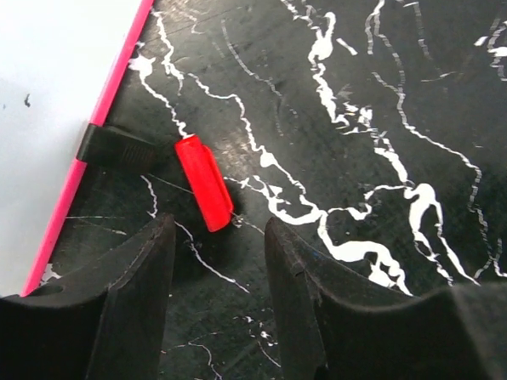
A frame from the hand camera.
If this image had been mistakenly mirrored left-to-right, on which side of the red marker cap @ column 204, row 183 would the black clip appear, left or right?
Right.

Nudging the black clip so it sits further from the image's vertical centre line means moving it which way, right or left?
Left.

